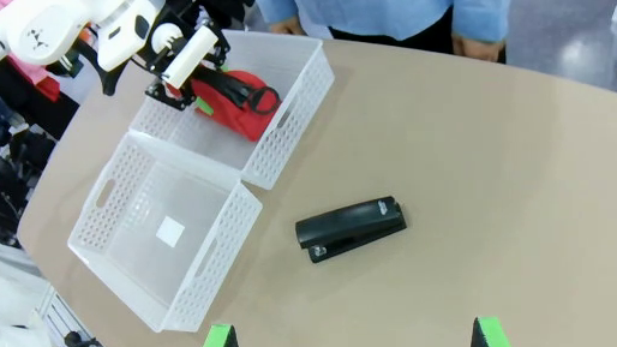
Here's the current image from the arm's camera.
Sanity check: how long is the stapler really? In mm, please.
=> 115 mm
